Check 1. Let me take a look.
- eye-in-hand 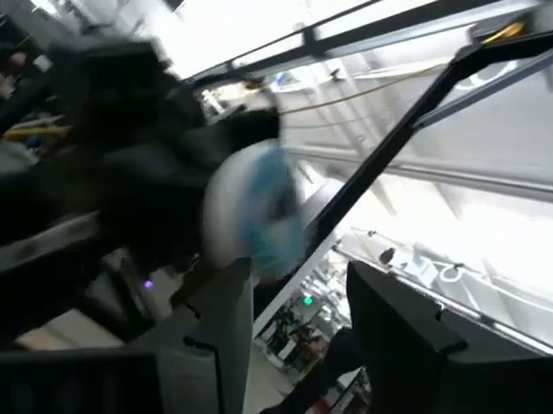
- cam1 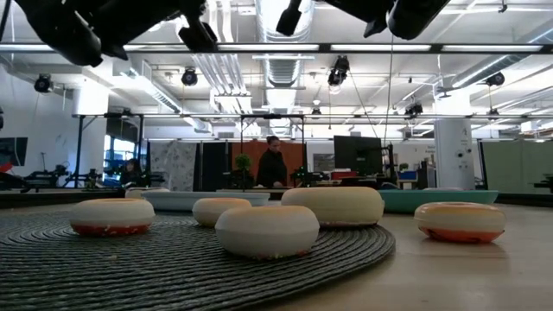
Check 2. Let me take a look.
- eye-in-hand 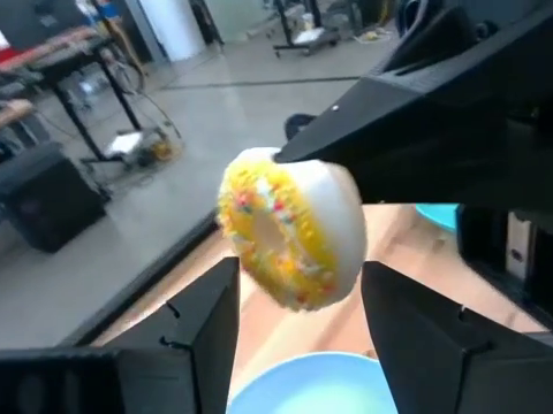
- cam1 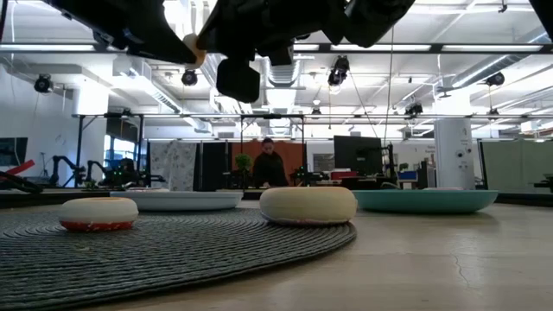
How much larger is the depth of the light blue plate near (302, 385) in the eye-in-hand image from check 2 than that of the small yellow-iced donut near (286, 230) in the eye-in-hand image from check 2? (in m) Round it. About 0.2 meters.
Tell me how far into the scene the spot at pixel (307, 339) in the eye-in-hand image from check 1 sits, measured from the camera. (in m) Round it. About 4.1 meters.
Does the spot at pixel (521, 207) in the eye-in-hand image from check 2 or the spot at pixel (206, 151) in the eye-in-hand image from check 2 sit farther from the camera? The spot at pixel (206, 151) in the eye-in-hand image from check 2.
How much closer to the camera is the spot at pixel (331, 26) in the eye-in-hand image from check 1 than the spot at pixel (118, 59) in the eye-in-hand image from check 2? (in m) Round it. 1.2 meters.
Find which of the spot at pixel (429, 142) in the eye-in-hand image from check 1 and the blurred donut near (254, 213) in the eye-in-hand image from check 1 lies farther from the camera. The spot at pixel (429, 142) in the eye-in-hand image from check 1.
